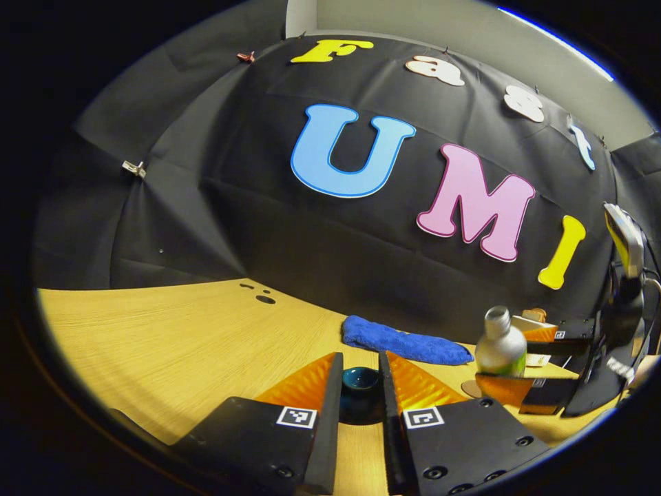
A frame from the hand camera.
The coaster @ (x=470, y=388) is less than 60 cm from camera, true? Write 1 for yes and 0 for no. 1
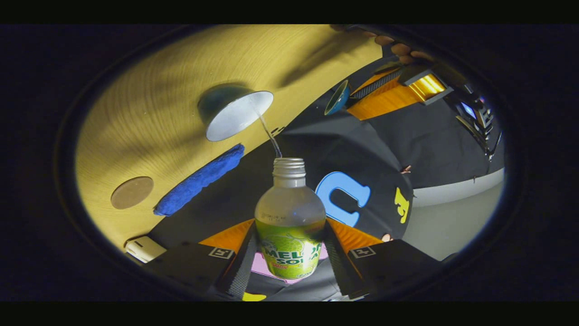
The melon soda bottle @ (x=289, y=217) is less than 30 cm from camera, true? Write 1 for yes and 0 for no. 1
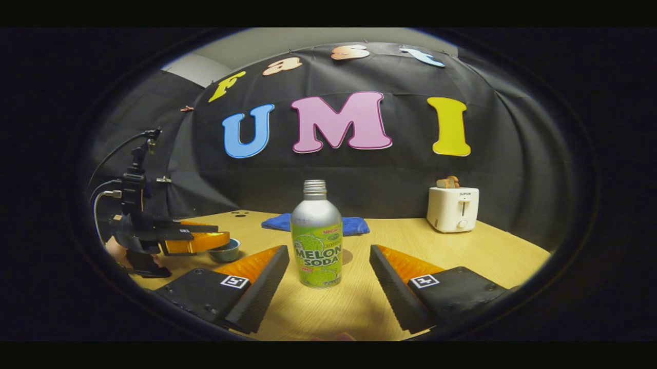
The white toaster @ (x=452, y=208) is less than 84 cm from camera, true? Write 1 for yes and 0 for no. 1
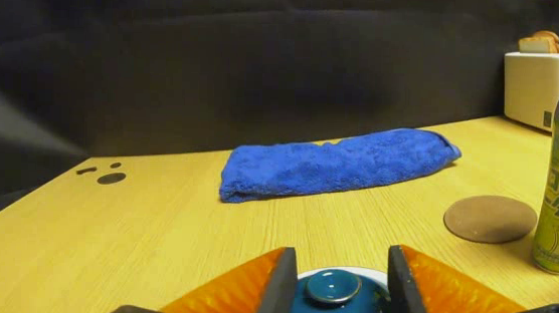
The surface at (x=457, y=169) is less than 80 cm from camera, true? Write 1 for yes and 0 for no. 1
